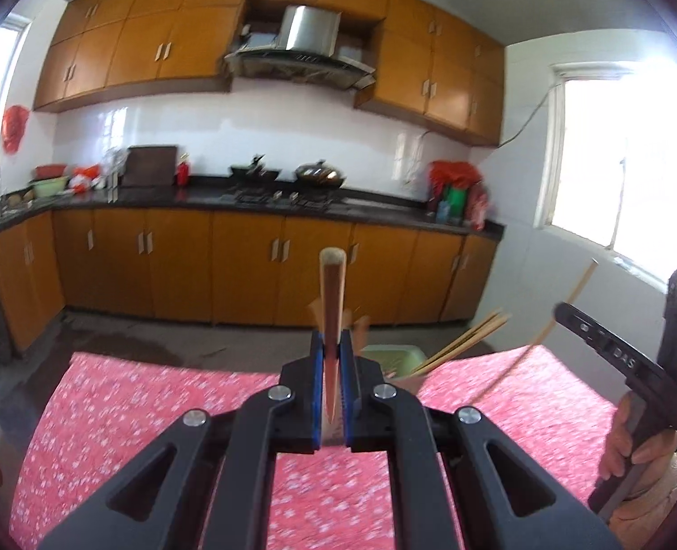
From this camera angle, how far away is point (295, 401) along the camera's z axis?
0.08 meters

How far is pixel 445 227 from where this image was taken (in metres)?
1.64

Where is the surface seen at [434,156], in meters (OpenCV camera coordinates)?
(0.797, -0.971, 2.027)

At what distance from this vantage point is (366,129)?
180.8 centimetres

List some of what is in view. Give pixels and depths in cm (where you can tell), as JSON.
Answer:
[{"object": "pale green holder", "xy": [391, 360], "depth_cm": 36.9}, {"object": "red floral cloth", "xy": [153, 410], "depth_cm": 31.3}, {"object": "dark counter", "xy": [375, 206]}, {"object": "wooden chopstick", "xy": [331, 302]}, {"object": "window", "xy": [623, 168]}]

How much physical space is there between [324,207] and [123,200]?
3.736 feet

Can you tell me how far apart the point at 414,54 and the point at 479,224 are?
4.177 ft

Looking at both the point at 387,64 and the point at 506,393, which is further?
the point at 387,64

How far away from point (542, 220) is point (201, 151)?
2362 millimetres

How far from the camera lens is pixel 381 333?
1814 millimetres

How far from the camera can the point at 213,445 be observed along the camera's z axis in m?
0.06

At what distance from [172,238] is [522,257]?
2.16 metres

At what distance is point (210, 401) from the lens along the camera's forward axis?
37.0 cm

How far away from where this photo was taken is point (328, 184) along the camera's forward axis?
5.097ft

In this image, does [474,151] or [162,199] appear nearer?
[162,199]

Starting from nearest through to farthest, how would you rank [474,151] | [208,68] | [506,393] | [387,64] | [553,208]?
[506,393]
[208,68]
[387,64]
[553,208]
[474,151]

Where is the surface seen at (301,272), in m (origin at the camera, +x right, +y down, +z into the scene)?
(-0.206, -0.012, 1.509)

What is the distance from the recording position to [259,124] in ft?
5.29
